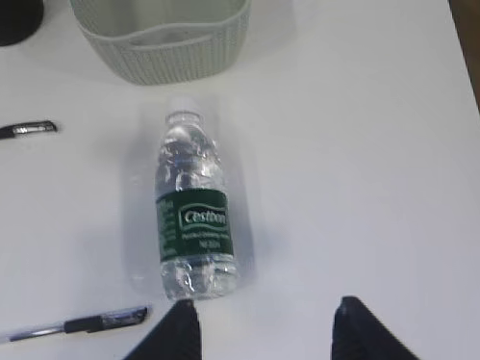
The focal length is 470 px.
> how much to nudge the hand left or right for the pen holder @ 155,42
A) left: 8 centimeters
B) right: 8 centimeters
A
> Project the fingertip-to-pen holder @ 155,42 vector onto the approach axis: how long is it?
A) 20 centimeters
B) 32 centimeters
C) 52 centimeters
D) 85 centimeters
B
> In the gripper's own coordinates, how far up or down is the pen holder @ 155,42 from its approach axis?
A) down: 4 centimeters
B) up: 4 centimeters
B
